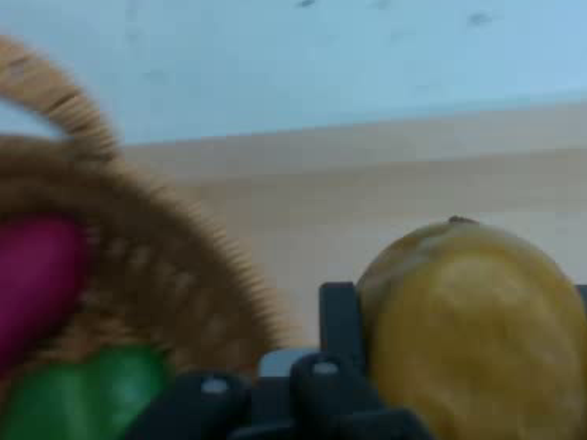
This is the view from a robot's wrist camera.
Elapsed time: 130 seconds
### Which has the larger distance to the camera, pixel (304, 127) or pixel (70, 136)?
pixel (304, 127)

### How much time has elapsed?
130 seconds

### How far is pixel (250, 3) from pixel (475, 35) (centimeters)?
10 centimetres

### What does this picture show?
It shows a robot gripper at a yellowish, fruit-like item beside a woven basket holding colourful items.

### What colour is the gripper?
Black

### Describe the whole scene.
A black gripper is around a rounded, yellowish item that looks like a fruit, above a pale wooden surface. On the left is a woven basket with a magenta item and a green item inside. A pale blue-white area with a few dark specks runs across the top.

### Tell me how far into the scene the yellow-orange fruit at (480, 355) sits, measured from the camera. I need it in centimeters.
15 centimetres

